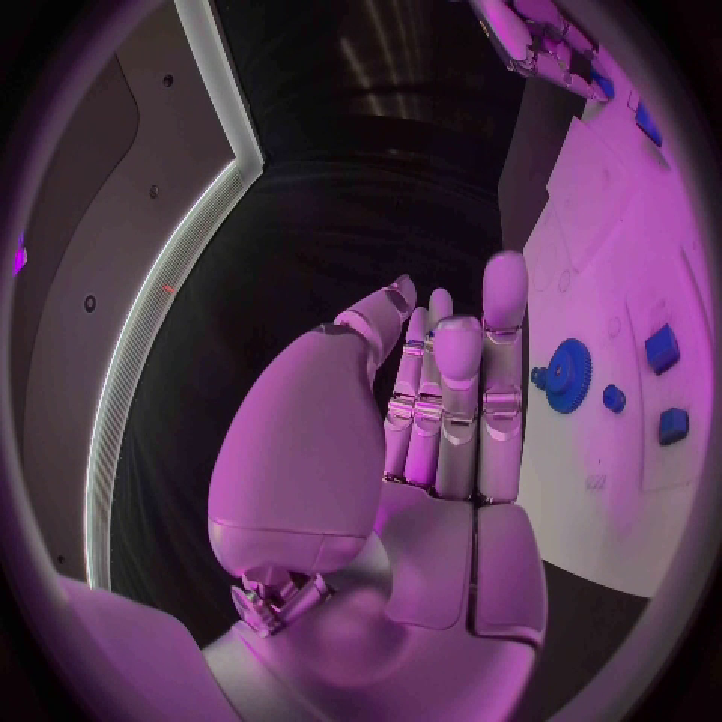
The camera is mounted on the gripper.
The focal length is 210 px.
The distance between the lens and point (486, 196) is 813 mm.
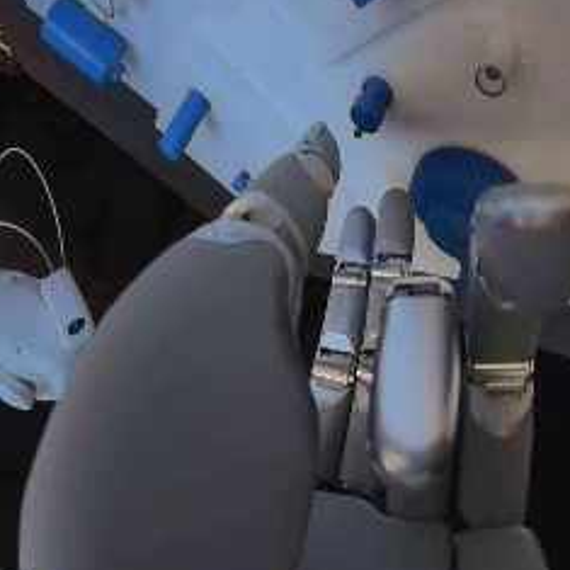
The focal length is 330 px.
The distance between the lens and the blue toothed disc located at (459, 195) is 129 mm.
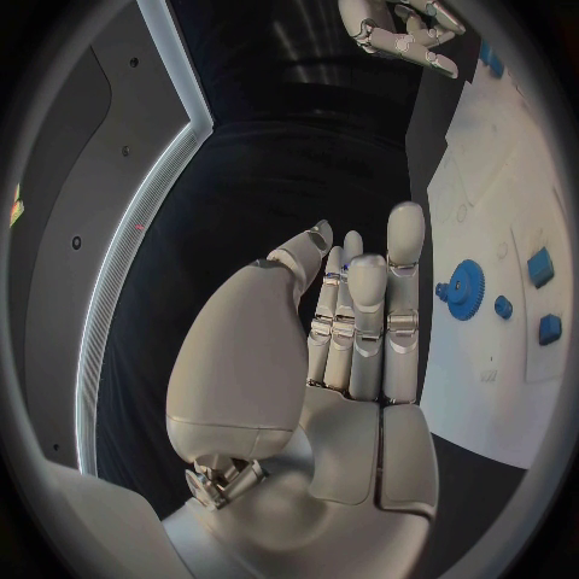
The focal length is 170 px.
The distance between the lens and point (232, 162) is 1041 mm.
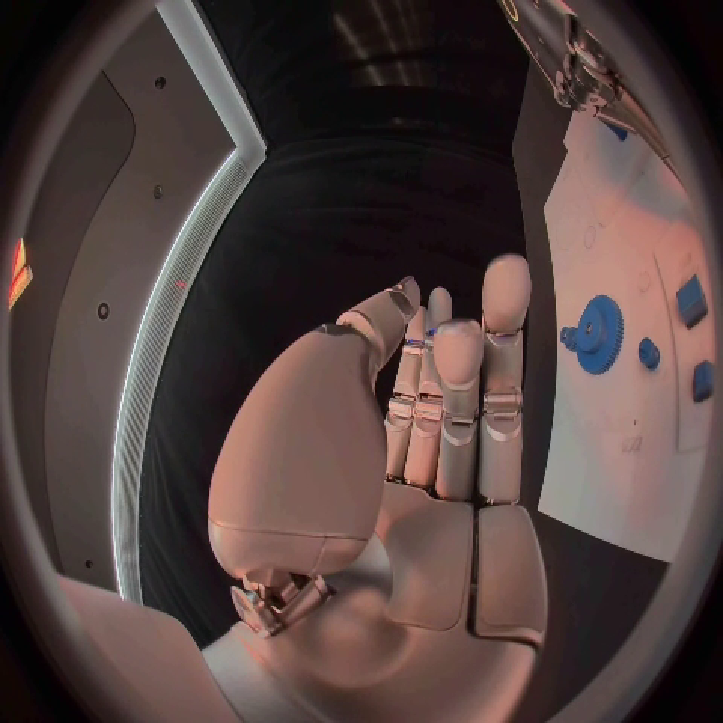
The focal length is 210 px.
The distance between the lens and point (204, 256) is 1224 mm.
